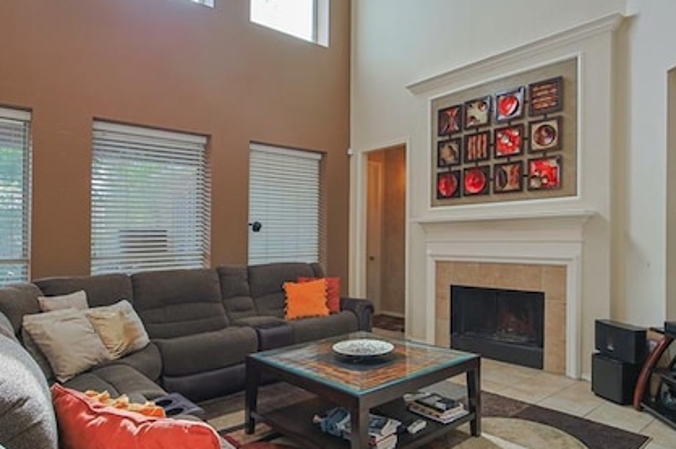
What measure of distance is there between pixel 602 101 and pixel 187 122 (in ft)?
12.1

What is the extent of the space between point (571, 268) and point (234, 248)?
10.6ft

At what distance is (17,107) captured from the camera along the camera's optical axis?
3601mm

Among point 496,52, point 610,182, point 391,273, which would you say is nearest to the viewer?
point 610,182

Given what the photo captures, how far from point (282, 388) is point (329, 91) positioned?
12.3ft

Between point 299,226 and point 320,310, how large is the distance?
155 cm

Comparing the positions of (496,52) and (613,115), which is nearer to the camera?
(613,115)

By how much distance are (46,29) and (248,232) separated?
8.37 feet

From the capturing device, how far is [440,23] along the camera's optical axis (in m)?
5.12

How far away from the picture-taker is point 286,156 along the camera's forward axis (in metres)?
5.50

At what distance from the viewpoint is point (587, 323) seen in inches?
152

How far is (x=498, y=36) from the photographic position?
4596 millimetres

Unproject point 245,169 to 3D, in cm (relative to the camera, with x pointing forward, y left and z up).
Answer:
(498, 101, 59)

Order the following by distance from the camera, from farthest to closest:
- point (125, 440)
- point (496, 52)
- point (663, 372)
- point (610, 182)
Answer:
point (496, 52) > point (610, 182) > point (663, 372) > point (125, 440)

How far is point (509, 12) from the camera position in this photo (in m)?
4.52

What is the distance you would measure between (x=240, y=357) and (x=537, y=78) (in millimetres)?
3521

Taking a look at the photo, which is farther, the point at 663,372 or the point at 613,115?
the point at 613,115

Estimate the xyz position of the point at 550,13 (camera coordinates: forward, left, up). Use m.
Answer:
(4.22, -1.90, 1.89)

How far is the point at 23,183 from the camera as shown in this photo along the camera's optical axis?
12.0 ft

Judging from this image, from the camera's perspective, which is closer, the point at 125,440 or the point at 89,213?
the point at 125,440

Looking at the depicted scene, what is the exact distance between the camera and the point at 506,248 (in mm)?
4379

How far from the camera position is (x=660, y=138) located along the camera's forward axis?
350 centimetres

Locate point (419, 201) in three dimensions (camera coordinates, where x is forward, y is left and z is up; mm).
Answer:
(5213, -908, 252)
